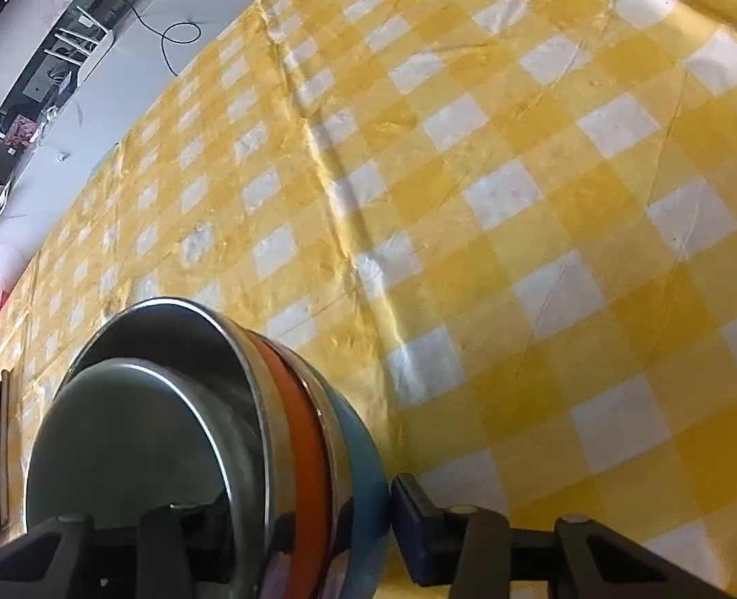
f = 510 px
**Question:** closer to camera: the spot at (283, 439) or the spot at (612, 429)? Answer in a sentence.
**Answer:** The spot at (283, 439) is closer to the camera.

**Question:** Is the spot at (310, 218) farther from the camera than the spot at (689, 370)? (yes/no)
**Answer:** Yes

**Question:** Looking at this photo, what's the depth of the spot at (661, 213)? I need it in cm. Answer in a sentence.
**Answer:** That's 18 cm.

**Question:** Note to self: check how much farther the spot at (555, 40) is from the camera than the spot at (724, 187). I need it in cm. Tell me briefly.
**Answer:** Approximately 7 cm.

**Question:** Estimate how far the spot at (555, 40) lies from the spot at (724, 187) in the physical scene. I need it in cm. Tell me briefly.
**Answer:** approx 12 cm

